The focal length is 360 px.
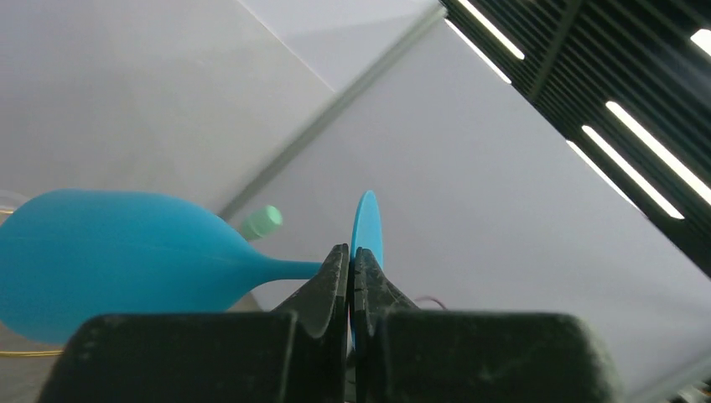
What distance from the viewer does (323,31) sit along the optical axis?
783mm

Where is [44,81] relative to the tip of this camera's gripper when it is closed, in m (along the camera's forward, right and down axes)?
(0.349, -0.428, -0.186)

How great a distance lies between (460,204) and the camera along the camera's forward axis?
36.85 inches

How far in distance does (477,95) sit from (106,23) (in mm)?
794

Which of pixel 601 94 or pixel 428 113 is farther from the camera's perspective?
pixel 601 94

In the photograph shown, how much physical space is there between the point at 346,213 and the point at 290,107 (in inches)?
12.95

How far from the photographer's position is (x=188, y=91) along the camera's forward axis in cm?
67.5

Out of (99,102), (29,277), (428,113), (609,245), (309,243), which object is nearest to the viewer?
(29,277)

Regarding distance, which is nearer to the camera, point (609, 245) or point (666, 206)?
point (609, 245)

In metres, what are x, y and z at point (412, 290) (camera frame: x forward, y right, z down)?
(0.969, 0.152, 0.234)

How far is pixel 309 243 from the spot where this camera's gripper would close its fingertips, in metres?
0.937

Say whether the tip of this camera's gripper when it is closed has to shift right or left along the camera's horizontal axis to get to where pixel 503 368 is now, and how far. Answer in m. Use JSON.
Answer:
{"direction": "right", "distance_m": 0.016}

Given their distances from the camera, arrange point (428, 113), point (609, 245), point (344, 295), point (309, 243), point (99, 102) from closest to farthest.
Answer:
point (344, 295), point (99, 102), point (609, 245), point (428, 113), point (309, 243)

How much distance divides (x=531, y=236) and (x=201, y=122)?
0.804 meters

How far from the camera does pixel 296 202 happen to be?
109.0 centimetres

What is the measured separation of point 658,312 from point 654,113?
2034mm

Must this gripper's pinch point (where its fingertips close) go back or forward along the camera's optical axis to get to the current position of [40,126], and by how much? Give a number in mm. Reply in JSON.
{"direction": "forward", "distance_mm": 393}

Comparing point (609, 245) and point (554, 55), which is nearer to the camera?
point (609, 245)

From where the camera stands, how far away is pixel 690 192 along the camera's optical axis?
2.490 meters

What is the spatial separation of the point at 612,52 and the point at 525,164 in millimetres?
1922

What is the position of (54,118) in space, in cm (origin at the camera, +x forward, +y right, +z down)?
(54.9, -46.1, -12.8)

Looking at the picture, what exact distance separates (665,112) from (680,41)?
0.514 m

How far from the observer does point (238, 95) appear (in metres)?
0.774

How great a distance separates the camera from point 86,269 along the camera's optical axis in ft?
0.494

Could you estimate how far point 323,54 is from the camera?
33.31 inches

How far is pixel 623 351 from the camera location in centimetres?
80.9

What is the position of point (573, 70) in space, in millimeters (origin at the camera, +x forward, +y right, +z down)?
(2588, 1576, -954)
